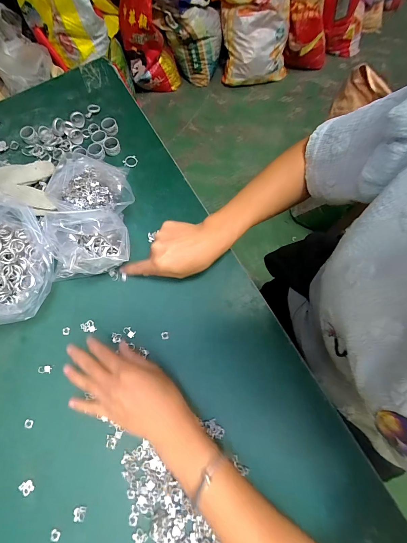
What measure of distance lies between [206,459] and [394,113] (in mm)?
332

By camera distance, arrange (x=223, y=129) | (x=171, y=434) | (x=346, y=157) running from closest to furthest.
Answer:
(x=171, y=434) < (x=346, y=157) < (x=223, y=129)

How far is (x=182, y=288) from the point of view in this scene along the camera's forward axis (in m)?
0.39

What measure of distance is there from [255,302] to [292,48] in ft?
5.29

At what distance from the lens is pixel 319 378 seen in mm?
440

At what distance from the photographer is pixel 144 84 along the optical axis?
4.532ft

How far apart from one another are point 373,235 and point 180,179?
0.966 feet

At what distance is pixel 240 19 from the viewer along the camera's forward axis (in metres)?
1.25

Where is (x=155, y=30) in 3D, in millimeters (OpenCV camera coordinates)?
(-242, -1184, 1203)

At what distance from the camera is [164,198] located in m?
0.43

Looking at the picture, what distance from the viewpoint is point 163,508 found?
312mm

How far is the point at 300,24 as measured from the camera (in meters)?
1.32

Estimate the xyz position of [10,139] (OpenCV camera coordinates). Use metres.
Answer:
(-0.365, -0.249, 0.436)

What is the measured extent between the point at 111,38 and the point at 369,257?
1.71 m

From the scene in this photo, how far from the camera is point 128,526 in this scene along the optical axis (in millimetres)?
308

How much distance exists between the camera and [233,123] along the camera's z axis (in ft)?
4.60

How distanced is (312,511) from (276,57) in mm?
1769

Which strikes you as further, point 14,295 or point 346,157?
point 14,295

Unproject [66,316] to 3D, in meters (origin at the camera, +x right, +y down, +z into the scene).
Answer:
(-0.199, 0.063, 0.361)

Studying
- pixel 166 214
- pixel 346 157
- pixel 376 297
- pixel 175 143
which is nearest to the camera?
pixel 376 297

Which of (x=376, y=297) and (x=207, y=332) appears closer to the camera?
(x=376, y=297)

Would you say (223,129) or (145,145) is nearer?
(145,145)

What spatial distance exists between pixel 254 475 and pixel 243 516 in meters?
0.08
